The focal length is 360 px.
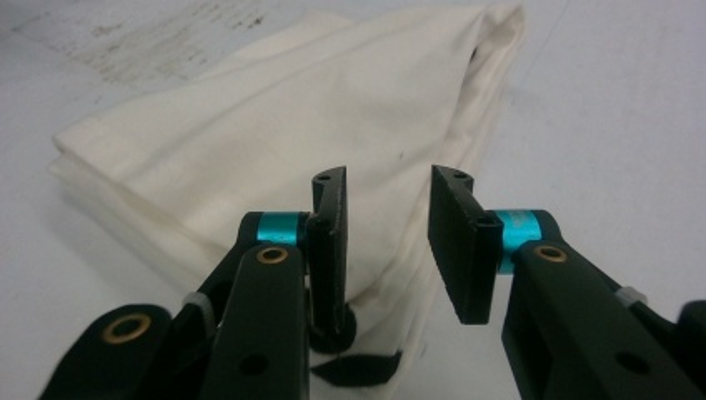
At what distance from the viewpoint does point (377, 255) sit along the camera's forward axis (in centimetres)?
13.4

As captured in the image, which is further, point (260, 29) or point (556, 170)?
point (260, 29)

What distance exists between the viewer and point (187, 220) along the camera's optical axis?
0.423 feet

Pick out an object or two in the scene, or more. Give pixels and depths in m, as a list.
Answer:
- cloth [275, 157]: 0.152 m

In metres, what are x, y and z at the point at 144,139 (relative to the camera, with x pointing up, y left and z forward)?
(0.026, 0.089, 0.153)

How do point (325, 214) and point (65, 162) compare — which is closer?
point (325, 214)

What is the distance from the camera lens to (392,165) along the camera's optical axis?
0.160 metres

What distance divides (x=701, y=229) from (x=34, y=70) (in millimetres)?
388

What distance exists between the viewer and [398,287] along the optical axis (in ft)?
0.437

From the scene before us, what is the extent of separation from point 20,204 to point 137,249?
0.073 m

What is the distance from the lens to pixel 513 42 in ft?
0.757

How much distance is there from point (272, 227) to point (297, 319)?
0.101ft

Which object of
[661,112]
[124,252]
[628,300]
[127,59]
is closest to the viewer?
[628,300]

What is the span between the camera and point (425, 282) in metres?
0.140

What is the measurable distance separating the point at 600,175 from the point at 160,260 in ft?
0.663

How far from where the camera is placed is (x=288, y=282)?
0.064 meters

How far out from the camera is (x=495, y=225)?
0.243ft

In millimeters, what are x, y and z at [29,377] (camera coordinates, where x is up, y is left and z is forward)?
(-64, 116, 129)
